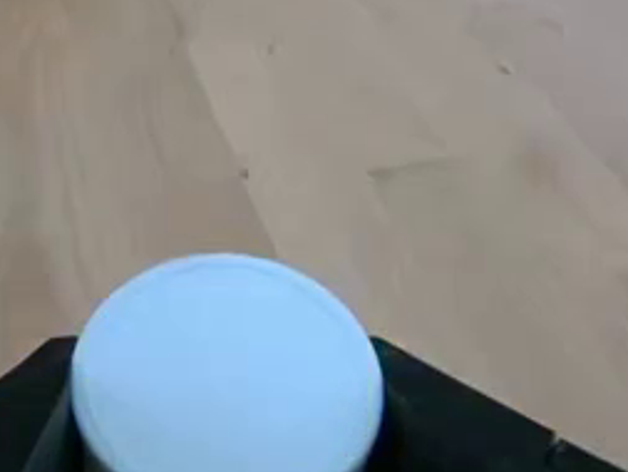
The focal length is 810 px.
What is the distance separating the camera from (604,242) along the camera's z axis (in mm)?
311

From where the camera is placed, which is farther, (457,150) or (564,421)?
(457,150)

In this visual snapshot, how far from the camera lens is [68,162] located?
0.295 m

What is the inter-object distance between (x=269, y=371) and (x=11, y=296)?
180mm

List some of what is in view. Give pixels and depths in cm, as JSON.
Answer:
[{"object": "bottle", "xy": [232, 431], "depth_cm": 8.6}]

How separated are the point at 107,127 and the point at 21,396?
0.246 m

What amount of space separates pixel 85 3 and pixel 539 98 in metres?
0.209

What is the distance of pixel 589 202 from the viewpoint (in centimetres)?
32.5

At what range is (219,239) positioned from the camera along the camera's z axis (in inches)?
11.03

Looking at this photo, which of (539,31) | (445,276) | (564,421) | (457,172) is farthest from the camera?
(539,31)

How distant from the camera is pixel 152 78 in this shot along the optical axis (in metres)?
0.339

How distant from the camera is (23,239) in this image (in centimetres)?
26.4

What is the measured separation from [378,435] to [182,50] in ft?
0.961

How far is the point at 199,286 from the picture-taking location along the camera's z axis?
98mm

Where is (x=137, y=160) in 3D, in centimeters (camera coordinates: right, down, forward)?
(-6.8, -2.9, 30.2)

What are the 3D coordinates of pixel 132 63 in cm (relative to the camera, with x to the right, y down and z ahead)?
(-8.0, -7.6, 34.4)

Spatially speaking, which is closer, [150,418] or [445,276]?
[150,418]

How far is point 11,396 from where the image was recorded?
7.9 cm
